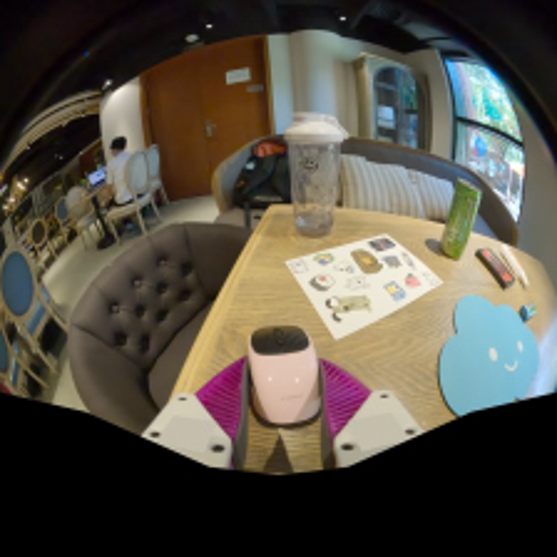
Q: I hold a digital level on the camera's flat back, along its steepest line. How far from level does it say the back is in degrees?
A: 48
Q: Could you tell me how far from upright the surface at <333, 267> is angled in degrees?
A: 89
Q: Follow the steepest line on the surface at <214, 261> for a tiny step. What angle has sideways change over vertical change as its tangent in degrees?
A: 22
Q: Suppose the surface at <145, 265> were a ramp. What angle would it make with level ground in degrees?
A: 65
